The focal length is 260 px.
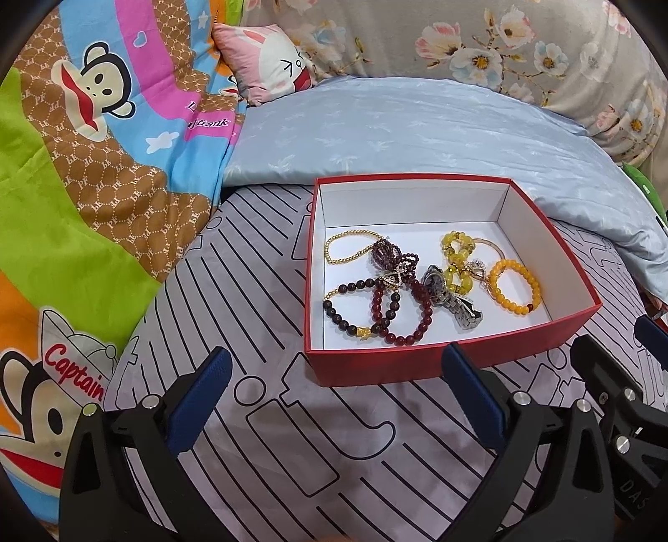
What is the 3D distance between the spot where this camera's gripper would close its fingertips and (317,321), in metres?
0.050

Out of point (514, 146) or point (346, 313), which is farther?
point (514, 146)

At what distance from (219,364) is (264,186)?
322 mm

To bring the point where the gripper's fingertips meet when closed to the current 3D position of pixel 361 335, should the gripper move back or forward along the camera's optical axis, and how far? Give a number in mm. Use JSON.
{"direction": "forward", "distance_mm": 61}

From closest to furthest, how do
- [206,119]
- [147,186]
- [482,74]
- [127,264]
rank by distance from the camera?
[127,264] < [147,186] < [206,119] < [482,74]

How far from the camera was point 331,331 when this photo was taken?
20.3 cm

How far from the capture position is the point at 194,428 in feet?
0.212

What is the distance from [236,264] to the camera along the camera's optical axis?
0.261 meters

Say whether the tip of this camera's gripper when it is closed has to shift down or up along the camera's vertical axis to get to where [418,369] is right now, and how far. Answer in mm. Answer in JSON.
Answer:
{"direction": "down", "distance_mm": 29}

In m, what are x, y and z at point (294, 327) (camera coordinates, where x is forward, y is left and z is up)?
(0.208, 0.033, -0.047)

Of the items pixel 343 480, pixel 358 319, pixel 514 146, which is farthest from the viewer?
pixel 514 146

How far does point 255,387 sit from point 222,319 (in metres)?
0.075

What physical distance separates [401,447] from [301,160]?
35.1 cm

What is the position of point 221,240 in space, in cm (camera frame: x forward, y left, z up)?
(29.2, 13.8, 3.7)

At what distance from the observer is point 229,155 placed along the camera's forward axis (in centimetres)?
37.7

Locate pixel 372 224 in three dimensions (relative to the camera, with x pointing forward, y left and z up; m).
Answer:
(0.285, -0.044, 0.053)

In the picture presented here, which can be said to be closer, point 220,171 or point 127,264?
point 127,264

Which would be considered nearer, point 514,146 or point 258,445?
point 258,445

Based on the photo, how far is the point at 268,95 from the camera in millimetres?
655

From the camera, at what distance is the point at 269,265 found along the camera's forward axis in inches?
10.08

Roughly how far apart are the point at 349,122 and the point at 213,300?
1.354 ft

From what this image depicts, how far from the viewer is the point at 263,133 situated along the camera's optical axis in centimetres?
44.1

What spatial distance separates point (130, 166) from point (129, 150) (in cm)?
3.3

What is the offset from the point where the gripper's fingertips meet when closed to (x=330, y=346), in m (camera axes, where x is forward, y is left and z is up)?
(0.064, 0.003, -0.024)

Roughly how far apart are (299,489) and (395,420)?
8.2 cm

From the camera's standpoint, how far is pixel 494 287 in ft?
0.683

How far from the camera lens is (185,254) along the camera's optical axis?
0.282 metres
